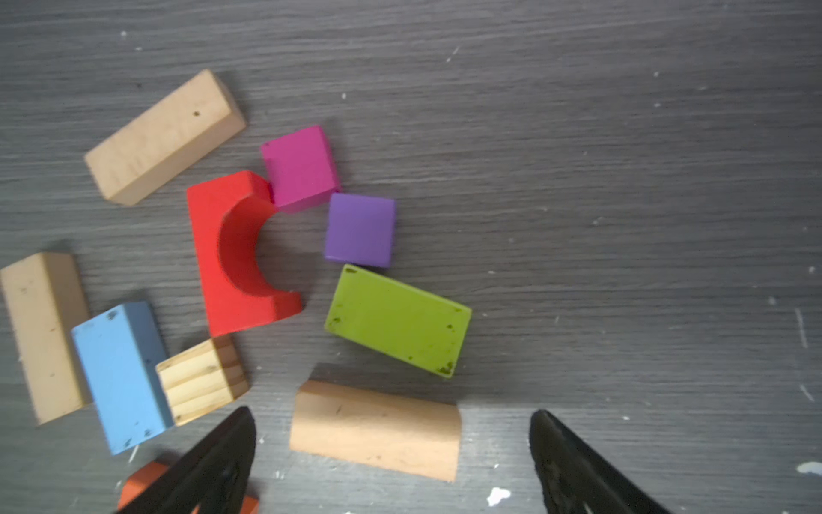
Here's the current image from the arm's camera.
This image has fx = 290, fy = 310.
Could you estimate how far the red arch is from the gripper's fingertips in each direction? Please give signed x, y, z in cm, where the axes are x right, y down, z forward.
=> -7.2, -5.2, 2.8
